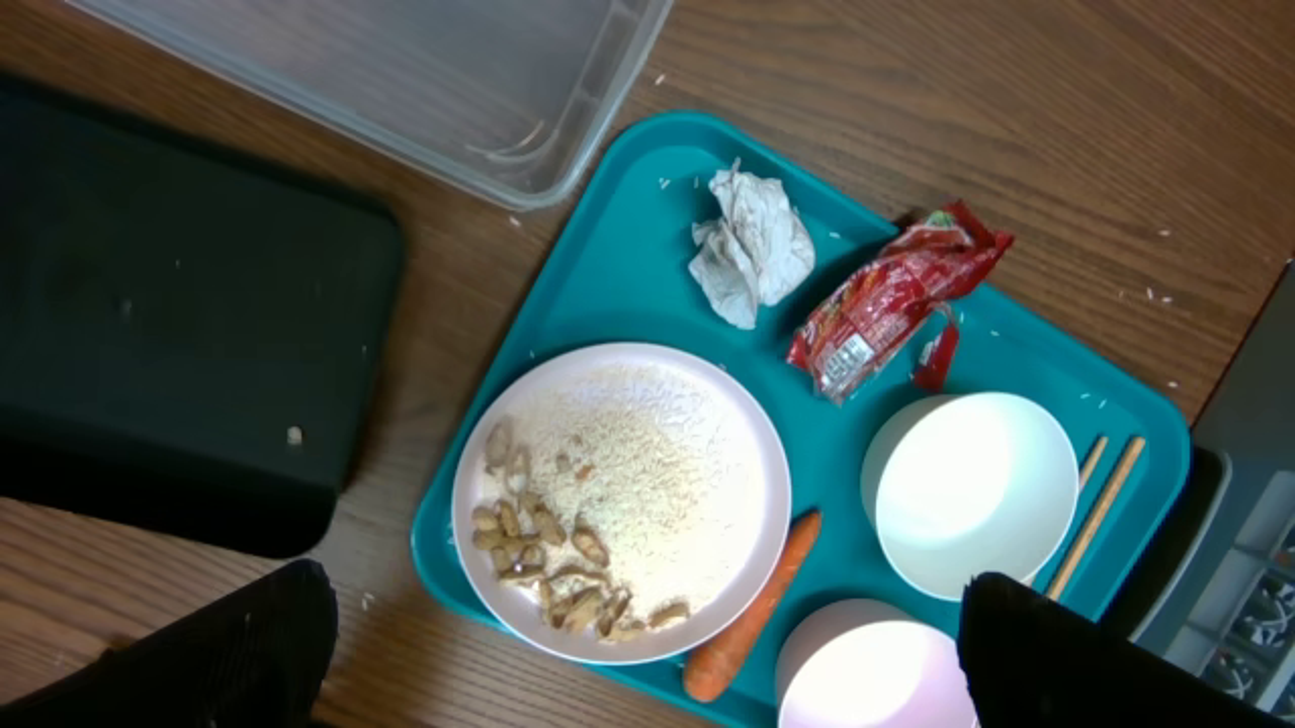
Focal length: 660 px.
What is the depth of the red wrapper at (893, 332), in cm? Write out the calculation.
Physical size ≈ 12.0 cm
Edges: (831, 399), (989, 230)
Apparent size = sqrt((989 - 831)^2 + (399 - 230)^2) = 231 px
Distance from the camera = focal length * physical size / apparent size = 660 * 12.0 / 231 = 34.3 cm
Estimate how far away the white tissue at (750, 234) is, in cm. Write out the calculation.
Physical size ≈ 5.9 cm
Edges: (700, 283), (787, 201)
Apparent size = sqrt((787 - 700)^2 + (283 - 201)^2) = 120 px
Distance from the camera = focal length * physical size / apparent size = 660 * 5.9 / 120 = 32.5 cm
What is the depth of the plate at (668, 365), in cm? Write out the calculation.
Physical size ≈ 18.7 cm
Edges: (452, 504), (790, 504)
Apparent size = 790 - 452 = 338 px
Distance from the camera = focal length * physical size / apparent size = 660 * 18.7 / 338 = 36.5 cm
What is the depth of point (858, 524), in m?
0.400
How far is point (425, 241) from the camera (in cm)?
34.3
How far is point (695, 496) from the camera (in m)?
0.376
